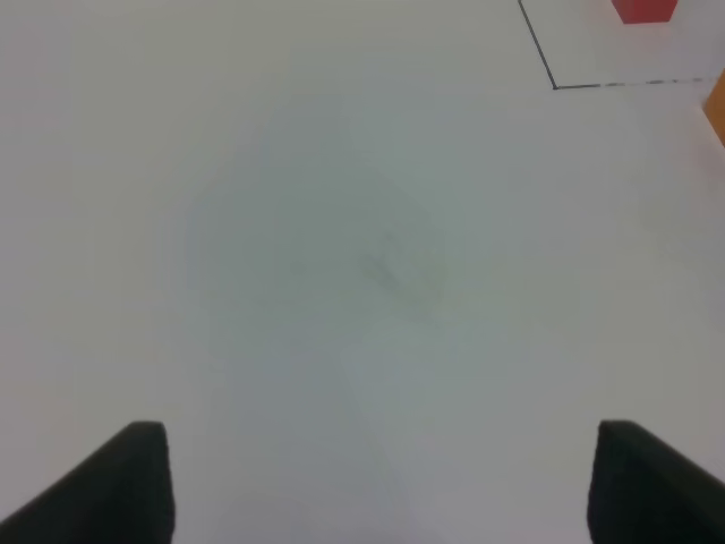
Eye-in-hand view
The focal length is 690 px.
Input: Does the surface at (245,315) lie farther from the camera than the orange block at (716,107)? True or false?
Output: False.
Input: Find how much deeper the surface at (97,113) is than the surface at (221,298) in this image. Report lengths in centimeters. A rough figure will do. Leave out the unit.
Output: 7
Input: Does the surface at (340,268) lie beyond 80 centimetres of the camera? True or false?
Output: False.
